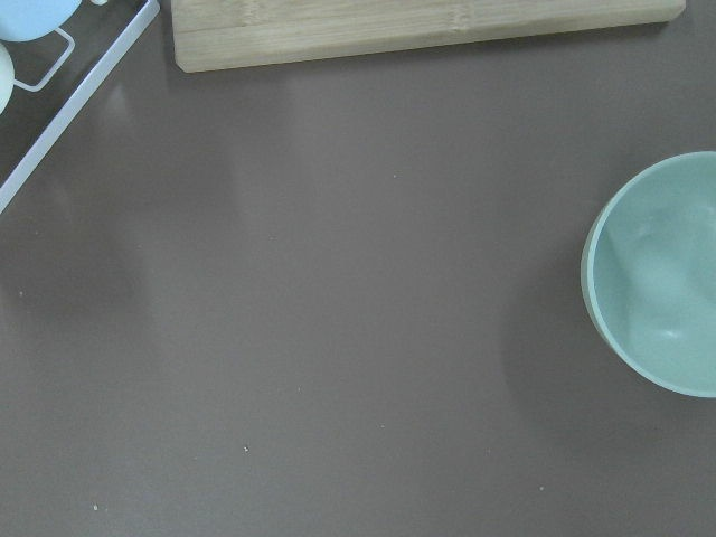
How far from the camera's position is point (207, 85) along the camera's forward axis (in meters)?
0.35

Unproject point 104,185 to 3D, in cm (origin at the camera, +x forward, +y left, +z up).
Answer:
(34.9, 17.0, 5.8)

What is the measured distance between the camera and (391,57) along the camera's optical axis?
1.130ft

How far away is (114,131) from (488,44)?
255mm

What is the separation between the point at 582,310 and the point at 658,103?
0.474 ft

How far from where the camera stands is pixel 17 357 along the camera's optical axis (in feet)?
1.14

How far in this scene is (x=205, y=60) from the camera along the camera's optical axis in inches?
13.12

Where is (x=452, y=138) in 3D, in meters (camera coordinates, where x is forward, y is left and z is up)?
(0.342, -0.062, 0.088)

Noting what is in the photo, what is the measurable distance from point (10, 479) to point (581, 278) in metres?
0.40

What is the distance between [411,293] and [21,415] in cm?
27.3

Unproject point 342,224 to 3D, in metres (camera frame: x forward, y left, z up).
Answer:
(0.343, 0.010, 0.031)

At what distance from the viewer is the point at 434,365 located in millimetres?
340

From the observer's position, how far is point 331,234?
1.126 ft

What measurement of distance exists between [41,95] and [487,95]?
292mm

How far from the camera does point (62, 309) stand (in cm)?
34.8

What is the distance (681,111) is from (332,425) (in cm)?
30.7

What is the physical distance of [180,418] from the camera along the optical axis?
0.34 m

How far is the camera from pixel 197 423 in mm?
344
